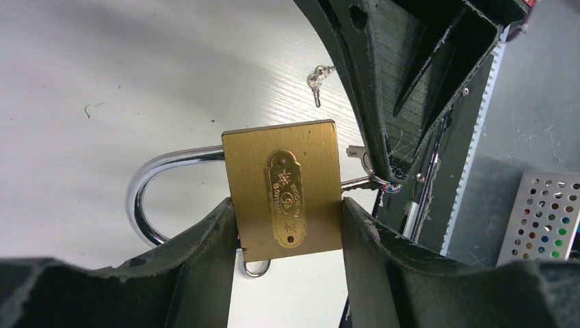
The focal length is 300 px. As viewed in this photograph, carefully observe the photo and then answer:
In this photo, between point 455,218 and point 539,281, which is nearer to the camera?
point 539,281

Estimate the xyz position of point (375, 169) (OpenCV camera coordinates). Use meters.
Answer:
(0.040, 0.002, 0.144)

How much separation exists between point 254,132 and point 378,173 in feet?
0.208

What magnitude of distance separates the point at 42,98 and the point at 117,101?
0.053m

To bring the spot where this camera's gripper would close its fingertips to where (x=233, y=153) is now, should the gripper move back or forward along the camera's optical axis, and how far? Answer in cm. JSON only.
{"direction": "back", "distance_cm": 2.2}

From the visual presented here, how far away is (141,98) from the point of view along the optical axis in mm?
262

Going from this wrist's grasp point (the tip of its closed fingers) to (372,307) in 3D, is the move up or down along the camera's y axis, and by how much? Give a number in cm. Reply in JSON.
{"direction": "down", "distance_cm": 2.6}

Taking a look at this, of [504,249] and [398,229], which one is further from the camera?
[504,249]

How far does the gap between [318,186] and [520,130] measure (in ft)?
1.402

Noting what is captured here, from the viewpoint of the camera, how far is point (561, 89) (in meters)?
0.441

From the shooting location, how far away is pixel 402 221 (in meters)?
0.370

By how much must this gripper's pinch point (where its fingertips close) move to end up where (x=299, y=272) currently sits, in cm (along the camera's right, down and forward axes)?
(0.7, 10.2, 18.1)

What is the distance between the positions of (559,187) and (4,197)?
1.956 ft

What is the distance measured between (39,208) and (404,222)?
375 millimetres

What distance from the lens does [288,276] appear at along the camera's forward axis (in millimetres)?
327

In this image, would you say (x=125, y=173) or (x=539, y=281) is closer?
(x=539, y=281)

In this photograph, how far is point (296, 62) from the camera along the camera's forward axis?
305mm

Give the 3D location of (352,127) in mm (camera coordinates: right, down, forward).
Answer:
(65, -42, 334)

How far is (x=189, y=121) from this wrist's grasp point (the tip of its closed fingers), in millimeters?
171

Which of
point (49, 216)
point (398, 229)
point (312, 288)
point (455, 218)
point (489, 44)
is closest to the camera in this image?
point (489, 44)

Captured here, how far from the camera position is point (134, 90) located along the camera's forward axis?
0.259m

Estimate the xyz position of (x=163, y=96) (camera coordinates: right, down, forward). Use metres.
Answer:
(-0.119, -0.062, 0.268)

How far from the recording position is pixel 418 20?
4.91 inches

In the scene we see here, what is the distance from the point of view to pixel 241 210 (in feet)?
0.440

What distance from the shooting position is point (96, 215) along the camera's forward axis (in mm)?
259

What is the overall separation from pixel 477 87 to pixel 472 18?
0.319 m

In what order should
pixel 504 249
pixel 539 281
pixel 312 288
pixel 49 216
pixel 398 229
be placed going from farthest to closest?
pixel 504 249
pixel 398 229
pixel 312 288
pixel 49 216
pixel 539 281
